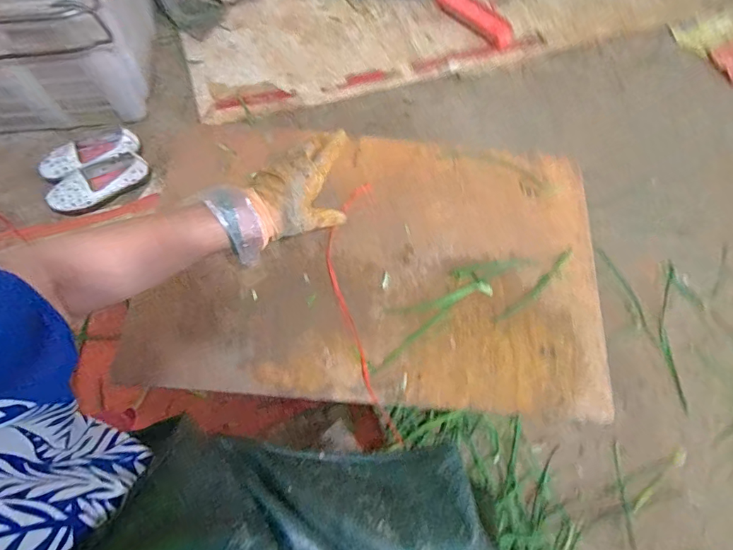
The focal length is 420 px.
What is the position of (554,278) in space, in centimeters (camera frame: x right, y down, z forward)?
(25.8, 0.6, 57.8)

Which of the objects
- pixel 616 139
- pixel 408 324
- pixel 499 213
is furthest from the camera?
pixel 616 139

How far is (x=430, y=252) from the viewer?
0.592 metres

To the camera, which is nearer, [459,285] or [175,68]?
[459,285]

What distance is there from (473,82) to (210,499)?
1177 millimetres

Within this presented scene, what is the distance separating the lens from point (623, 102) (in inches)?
46.79

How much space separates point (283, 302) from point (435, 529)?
1.022ft

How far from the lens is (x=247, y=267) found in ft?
1.856

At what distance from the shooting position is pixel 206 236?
0.403m

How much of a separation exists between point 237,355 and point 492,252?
14.55 inches

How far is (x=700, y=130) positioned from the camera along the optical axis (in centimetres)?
115.3

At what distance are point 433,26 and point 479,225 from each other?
2.907 ft

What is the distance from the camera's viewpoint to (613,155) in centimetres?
111.4

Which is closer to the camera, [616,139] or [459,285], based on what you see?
[459,285]

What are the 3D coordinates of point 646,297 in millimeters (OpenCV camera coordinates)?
(626, 52, 941)

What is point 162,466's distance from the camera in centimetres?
33.1

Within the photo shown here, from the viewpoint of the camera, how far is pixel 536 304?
56.4 cm

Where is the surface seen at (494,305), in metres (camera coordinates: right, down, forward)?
(0.171, 0.041, 0.563)

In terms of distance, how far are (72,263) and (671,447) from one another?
1.014 meters

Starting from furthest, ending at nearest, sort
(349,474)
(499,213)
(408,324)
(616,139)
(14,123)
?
1. (616,139)
2. (14,123)
3. (499,213)
4. (408,324)
5. (349,474)

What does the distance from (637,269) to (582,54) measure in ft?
2.266

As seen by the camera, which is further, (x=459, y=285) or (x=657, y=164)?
(x=657, y=164)

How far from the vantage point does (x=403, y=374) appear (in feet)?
1.732
